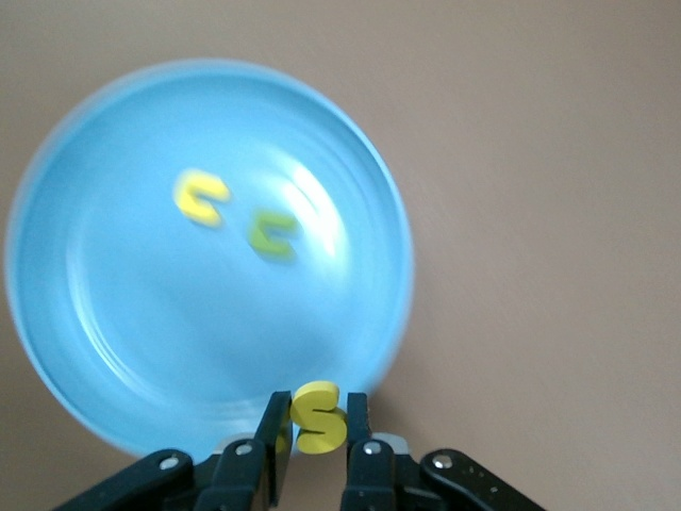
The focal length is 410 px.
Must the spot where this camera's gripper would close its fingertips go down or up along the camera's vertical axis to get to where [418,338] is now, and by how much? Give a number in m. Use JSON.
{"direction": "up", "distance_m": 0.020}

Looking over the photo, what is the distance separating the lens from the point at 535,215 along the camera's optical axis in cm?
22.5

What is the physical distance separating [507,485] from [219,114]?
0.204m

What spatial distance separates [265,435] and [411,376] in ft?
0.375

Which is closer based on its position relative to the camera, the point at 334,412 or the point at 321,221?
the point at 334,412

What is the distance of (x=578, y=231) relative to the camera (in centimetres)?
22.5

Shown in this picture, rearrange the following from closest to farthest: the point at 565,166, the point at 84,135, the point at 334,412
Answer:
the point at 334,412 → the point at 84,135 → the point at 565,166

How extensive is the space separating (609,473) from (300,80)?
0.898ft

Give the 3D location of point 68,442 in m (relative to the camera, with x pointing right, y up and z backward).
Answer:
(-0.151, -0.100, -0.224)

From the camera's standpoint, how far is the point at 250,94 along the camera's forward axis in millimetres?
210

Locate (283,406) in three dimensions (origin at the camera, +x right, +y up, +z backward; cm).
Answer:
(-2.2, -5.3, -14.9)

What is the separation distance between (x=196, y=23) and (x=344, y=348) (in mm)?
196

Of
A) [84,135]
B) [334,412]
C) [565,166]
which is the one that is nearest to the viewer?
[334,412]

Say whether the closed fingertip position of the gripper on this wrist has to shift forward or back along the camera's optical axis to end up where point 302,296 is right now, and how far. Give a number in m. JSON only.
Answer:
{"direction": "forward", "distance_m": 0.055}

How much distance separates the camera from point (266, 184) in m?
0.220

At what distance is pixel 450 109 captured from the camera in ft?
0.744

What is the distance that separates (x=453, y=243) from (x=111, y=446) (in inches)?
8.57

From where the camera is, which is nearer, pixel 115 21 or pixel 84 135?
pixel 84 135

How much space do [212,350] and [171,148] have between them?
11.0 centimetres

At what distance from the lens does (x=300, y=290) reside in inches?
8.64

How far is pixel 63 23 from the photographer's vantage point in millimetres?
228

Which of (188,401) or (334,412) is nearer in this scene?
(334,412)

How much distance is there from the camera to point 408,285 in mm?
199

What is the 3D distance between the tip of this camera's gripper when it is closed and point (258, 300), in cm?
7.7

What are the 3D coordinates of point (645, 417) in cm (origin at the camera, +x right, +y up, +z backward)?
(16.5, -8.6, -22.3)

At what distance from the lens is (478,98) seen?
22.7cm

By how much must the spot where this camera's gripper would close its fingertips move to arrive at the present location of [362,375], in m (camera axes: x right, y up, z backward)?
(0.019, 0.006, -0.037)
